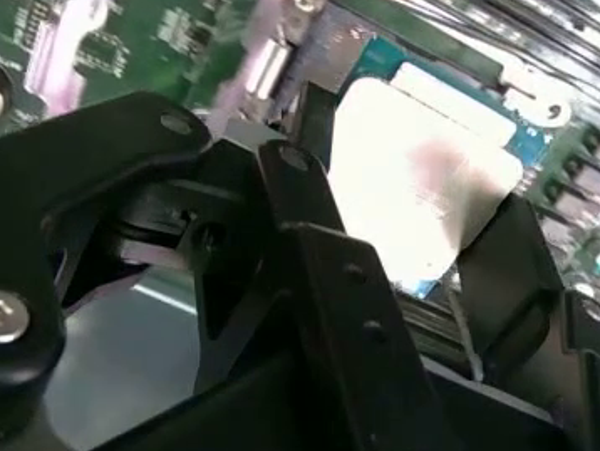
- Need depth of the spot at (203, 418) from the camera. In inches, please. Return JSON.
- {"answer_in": 2.7}
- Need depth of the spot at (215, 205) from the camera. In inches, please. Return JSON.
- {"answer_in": 4.1}
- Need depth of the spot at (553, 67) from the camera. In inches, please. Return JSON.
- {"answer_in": 7.5}
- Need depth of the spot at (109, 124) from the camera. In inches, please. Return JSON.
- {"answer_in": 3.9}
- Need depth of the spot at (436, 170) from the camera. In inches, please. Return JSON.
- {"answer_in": 5.6}
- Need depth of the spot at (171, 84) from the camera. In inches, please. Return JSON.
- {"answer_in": 8.1}
